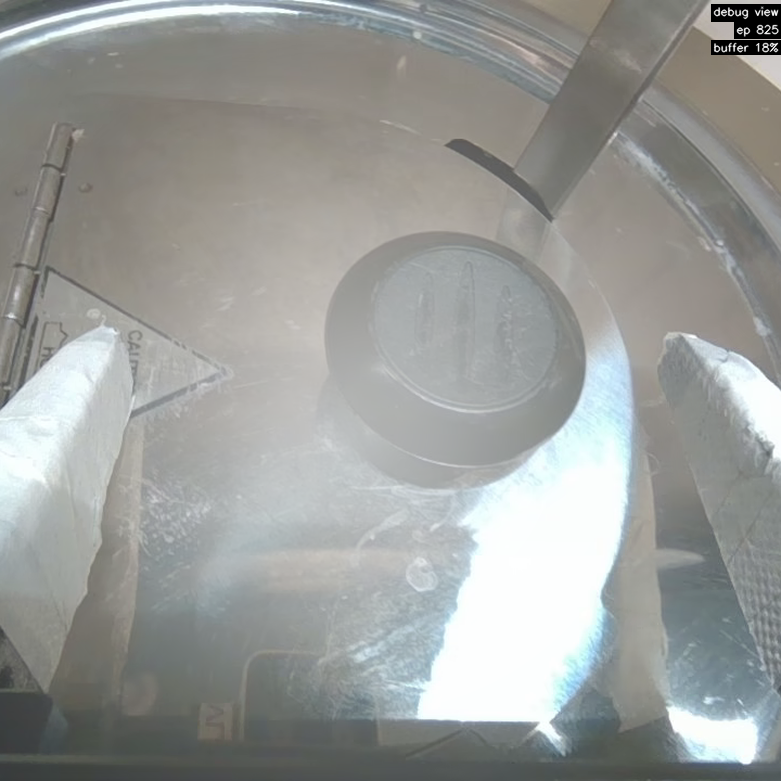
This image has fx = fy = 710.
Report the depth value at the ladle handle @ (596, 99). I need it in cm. About 14.4 cm
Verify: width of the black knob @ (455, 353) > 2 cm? Yes
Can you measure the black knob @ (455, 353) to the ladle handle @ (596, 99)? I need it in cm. About 6.9 cm
